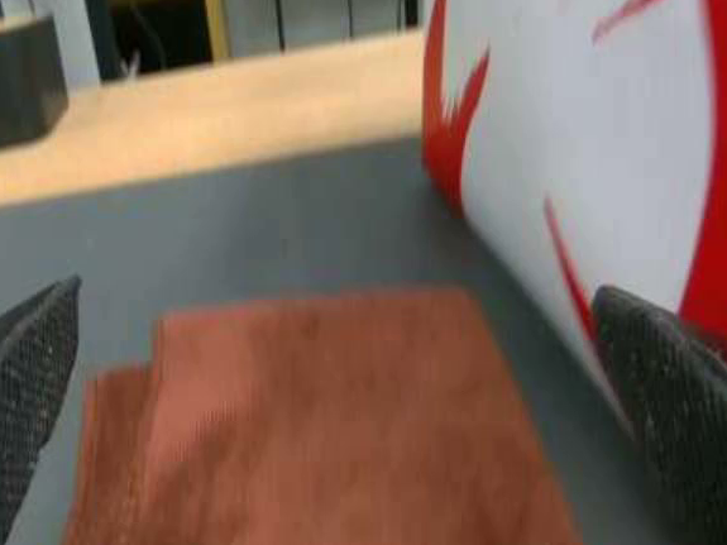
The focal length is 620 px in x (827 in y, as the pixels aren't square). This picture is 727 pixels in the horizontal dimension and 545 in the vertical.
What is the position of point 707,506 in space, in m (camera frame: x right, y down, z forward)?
(0.052, 0.027, 0.101)

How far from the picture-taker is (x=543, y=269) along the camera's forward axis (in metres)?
0.232

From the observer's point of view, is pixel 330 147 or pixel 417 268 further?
pixel 330 147

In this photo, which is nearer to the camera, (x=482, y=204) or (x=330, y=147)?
(x=482, y=204)

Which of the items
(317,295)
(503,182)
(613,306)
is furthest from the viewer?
(317,295)

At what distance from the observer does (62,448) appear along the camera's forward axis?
0.246 metres

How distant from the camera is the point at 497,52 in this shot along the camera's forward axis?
0.771 ft

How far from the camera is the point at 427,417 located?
231 millimetres

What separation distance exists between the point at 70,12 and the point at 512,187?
107.9 cm

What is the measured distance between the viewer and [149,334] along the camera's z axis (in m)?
0.305

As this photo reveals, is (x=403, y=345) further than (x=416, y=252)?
No

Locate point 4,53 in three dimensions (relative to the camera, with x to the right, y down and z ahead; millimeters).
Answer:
(-326, -150, 522)

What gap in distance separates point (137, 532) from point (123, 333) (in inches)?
5.66

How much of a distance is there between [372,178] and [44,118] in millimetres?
353

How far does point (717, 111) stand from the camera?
0.150m

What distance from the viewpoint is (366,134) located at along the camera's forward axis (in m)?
0.502

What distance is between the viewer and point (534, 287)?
0.805 feet

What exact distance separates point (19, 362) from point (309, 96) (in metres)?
0.522

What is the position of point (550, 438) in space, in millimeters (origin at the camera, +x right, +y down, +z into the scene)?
(67, 46, 236)

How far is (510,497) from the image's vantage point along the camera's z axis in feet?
0.680

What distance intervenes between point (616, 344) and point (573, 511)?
103mm

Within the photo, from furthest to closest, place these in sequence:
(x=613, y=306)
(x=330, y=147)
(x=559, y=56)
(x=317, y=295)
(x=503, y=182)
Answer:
(x=330, y=147), (x=317, y=295), (x=503, y=182), (x=559, y=56), (x=613, y=306)

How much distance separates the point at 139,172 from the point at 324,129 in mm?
155
